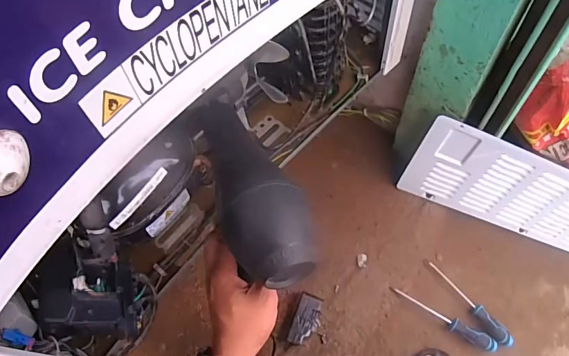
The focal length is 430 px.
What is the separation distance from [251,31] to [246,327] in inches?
10.89

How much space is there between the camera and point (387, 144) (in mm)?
924

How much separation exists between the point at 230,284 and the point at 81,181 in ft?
0.63

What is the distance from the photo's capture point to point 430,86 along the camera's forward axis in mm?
670

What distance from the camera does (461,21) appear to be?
52.3 cm

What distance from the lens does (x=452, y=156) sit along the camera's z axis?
0.74 meters

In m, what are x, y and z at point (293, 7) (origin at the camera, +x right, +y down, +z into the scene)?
(0.004, -0.153, 0.363)

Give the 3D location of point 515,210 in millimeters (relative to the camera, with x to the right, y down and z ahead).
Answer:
(482, 63, 799)

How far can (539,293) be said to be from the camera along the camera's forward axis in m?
0.81

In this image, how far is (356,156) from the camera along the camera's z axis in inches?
36.90

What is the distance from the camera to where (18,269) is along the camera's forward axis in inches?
10.85

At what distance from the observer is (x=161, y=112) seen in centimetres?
32.2

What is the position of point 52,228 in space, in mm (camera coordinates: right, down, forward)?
(-179, 34, 289)

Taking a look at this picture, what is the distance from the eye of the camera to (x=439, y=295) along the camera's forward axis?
2.684ft
